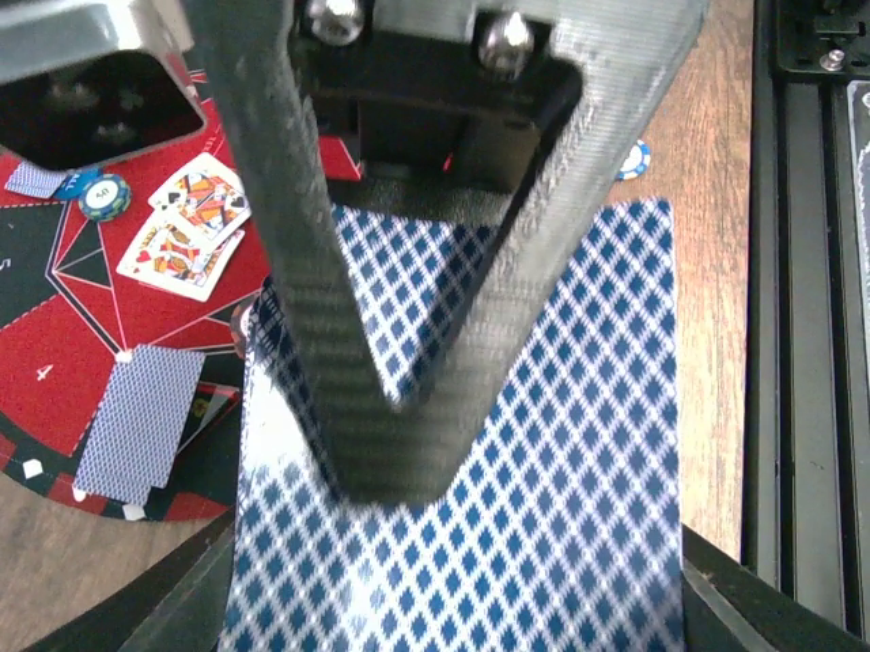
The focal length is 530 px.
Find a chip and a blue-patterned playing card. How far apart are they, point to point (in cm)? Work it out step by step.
Chip: at (106, 196), depth ~ 41.8 cm
Blue-patterned playing card: at (548, 549), depth ~ 6.9 cm
Difference across the image ~ 31.0 cm
Depth difference = 41.8 - 6.9 = 34.9 cm
Straight-line distance = sqrt(difference across the image**2 + depth difference**2) = sqrt(31.0**2 + 34.9**2) = 46.7 cm
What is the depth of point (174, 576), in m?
0.067
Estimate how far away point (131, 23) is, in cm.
10.7
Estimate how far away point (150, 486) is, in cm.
32.3
